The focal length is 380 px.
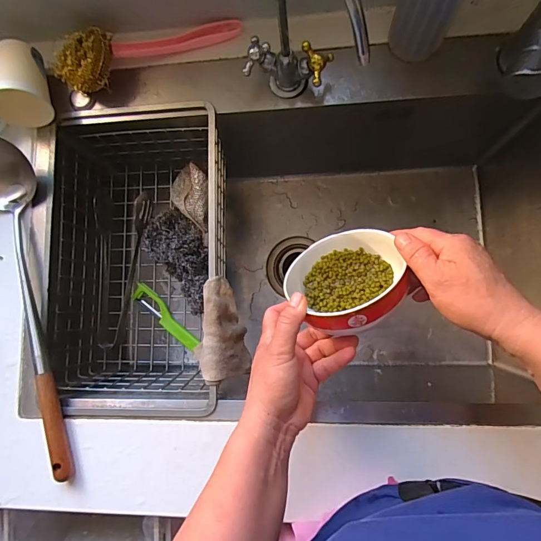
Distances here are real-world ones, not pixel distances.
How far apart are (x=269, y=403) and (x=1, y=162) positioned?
439mm

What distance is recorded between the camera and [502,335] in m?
0.277

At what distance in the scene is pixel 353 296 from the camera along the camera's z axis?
385 mm

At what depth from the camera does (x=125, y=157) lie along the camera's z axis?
0.581m

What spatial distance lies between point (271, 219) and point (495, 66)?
0.375m

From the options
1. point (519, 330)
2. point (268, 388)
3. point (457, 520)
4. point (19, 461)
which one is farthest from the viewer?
point (19, 461)

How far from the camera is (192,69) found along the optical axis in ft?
1.613

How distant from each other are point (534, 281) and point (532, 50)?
10.86 inches

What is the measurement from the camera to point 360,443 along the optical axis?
1.331 ft

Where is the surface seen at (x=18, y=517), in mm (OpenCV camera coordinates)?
(-352, 345, 528)

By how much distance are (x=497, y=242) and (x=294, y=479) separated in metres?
0.452

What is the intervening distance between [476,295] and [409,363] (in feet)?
1.173

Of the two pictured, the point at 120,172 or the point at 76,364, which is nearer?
the point at 76,364

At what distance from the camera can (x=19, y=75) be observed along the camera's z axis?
0.458 meters

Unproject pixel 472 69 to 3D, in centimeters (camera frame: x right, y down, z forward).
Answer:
(23.9, -23.7, 44.7)

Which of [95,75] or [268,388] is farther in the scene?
[95,75]

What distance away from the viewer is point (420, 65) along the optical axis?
0.451 metres

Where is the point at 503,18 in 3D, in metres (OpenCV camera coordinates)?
(0.271, -0.293, 0.440)

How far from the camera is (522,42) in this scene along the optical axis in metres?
0.389

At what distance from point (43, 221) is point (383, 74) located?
47.0 centimetres

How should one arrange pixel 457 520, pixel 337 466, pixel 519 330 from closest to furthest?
pixel 457 520 < pixel 519 330 < pixel 337 466

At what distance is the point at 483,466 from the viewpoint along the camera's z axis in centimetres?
39.9

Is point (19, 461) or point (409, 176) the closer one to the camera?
point (19, 461)
